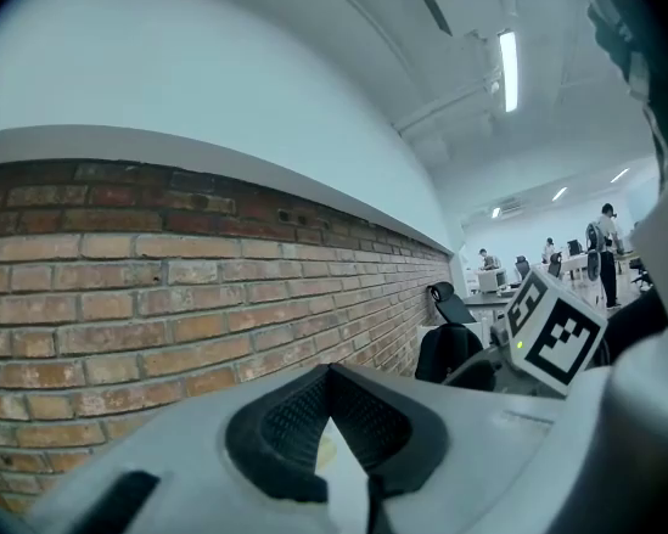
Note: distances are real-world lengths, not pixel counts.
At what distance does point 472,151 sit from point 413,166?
6.537ft

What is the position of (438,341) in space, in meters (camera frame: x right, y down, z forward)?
(0.478, 0.330, 0.740)

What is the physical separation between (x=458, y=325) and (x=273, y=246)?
838mm

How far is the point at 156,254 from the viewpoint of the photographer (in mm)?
281

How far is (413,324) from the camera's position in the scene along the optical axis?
110.5 centimetres

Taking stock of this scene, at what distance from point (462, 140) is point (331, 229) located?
137.26 inches

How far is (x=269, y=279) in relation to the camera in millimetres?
469

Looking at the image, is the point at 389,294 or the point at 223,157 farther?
the point at 389,294

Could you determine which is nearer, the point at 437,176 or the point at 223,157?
the point at 223,157

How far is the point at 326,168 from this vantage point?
547mm

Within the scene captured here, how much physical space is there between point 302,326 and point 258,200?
15.40 inches

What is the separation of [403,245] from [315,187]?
36.48 inches

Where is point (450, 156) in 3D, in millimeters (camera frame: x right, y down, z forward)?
(2096, -1991, 2759)

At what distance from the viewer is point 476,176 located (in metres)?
2.575

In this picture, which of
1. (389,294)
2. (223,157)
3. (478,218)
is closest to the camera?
(223,157)

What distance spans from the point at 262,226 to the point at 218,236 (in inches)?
5.09

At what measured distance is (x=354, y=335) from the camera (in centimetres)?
66.7

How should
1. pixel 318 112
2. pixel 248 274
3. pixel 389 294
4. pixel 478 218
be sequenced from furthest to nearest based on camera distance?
pixel 478 218
pixel 389 294
pixel 318 112
pixel 248 274

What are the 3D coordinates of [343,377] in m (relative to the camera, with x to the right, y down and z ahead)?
(0.006, 0.059, 0.088)

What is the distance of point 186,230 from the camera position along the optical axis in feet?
1.107

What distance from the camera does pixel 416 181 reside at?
1674mm

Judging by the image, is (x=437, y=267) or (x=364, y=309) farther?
(x=437, y=267)

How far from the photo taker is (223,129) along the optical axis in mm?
303
